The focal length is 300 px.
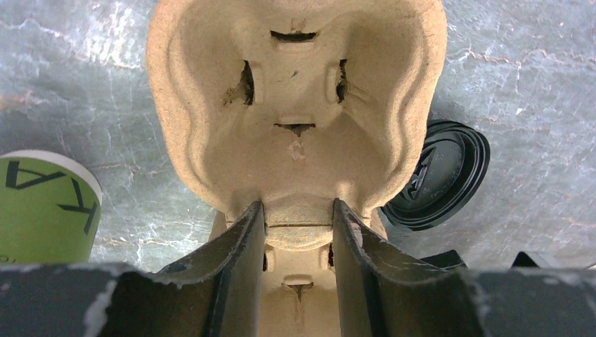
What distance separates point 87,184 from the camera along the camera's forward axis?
17.5 centimetres

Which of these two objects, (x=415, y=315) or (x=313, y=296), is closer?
(x=415, y=315)

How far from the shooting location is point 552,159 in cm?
29.9

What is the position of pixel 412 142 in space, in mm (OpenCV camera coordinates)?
(44, -11, 121)

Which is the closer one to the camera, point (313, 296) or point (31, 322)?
point (31, 322)

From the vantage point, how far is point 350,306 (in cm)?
8.8

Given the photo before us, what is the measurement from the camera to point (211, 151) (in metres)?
0.127

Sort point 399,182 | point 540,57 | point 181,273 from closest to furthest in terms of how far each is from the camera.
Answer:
point 181,273 → point 399,182 → point 540,57

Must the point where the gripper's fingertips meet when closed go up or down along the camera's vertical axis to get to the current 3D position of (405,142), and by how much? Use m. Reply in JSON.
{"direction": "up", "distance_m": 0.029}

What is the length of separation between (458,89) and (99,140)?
24.7 cm

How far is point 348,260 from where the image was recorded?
8.9 centimetres

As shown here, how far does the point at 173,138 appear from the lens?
11.4 cm

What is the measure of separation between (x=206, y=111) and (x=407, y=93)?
0.248 feet

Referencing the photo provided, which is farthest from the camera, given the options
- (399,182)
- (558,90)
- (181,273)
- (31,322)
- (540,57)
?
(558,90)

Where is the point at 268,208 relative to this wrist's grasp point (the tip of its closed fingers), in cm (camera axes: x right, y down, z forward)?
(-1.4, -0.1, -0.8)

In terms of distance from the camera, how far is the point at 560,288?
0.106 feet

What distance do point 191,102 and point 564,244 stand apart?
1.626ft

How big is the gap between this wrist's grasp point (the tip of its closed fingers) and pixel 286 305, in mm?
59

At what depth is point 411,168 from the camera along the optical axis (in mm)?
128

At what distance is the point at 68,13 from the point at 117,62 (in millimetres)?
28

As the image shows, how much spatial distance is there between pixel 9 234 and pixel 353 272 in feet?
0.430

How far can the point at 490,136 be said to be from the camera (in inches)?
10.27

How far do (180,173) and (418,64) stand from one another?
3.93 inches

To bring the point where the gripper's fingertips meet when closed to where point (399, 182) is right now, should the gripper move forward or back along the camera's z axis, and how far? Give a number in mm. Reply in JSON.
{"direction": "back", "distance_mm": 18}

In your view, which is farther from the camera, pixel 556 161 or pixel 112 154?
pixel 556 161

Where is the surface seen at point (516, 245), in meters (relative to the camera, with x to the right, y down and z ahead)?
(0.258, 0.092, 0.365)

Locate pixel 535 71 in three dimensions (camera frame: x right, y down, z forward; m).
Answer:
(0.184, -0.077, 0.238)
